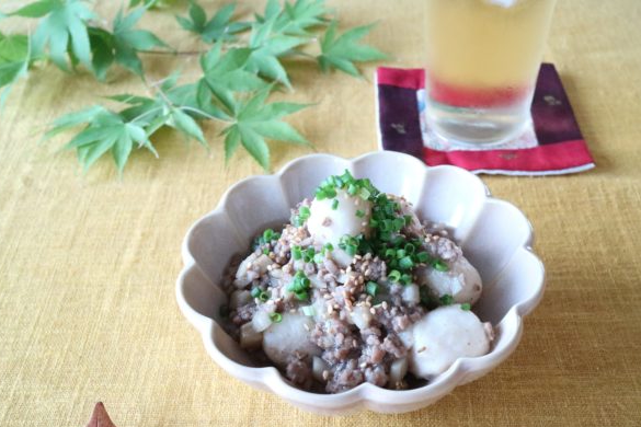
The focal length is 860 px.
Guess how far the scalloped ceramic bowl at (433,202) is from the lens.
34.4 centimeters.
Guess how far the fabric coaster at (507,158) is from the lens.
41.4 centimeters.
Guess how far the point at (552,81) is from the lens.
45.6 centimeters.
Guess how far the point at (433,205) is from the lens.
34.5 centimeters.
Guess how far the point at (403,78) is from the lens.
46.2 centimeters.
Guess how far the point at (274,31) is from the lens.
47.3 centimeters.
